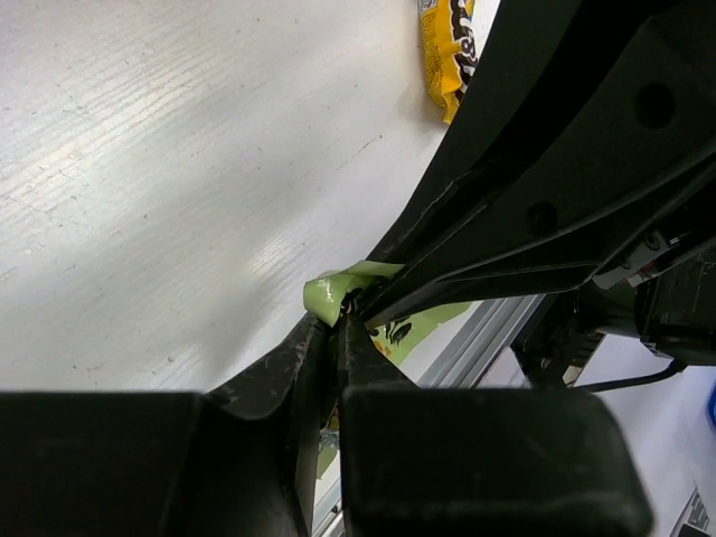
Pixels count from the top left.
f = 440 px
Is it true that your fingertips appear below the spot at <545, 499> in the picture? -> No.
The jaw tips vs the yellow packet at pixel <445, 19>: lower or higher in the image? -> The jaw tips are lower in the image.
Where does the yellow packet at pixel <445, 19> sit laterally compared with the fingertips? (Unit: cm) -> Should be 6.5 centimeters to the right.
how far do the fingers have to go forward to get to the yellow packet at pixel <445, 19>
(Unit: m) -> It's 0.219 meters.
